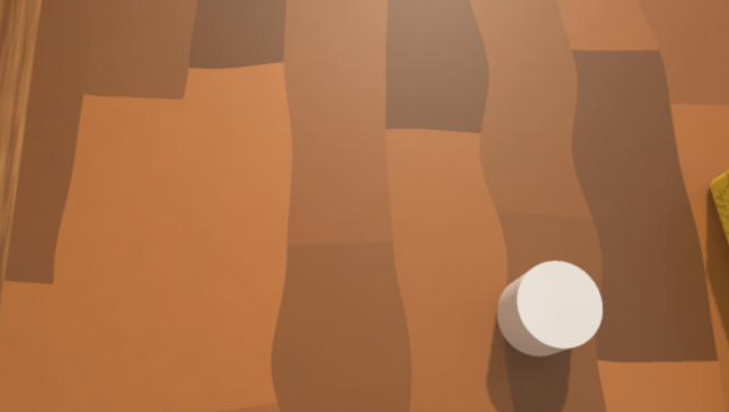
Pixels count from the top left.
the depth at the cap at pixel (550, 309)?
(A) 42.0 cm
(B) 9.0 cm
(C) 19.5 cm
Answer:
C
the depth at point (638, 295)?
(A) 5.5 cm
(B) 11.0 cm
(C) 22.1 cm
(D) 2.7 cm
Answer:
C
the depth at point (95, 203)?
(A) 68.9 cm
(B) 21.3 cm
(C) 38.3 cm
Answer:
B
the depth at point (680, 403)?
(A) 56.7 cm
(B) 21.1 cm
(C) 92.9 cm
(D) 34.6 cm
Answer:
B
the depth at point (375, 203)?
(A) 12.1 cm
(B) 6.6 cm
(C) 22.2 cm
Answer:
C
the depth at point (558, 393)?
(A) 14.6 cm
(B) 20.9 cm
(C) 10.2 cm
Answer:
B
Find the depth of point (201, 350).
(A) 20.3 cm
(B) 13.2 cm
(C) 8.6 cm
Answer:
A
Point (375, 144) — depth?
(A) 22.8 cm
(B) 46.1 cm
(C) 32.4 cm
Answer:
A
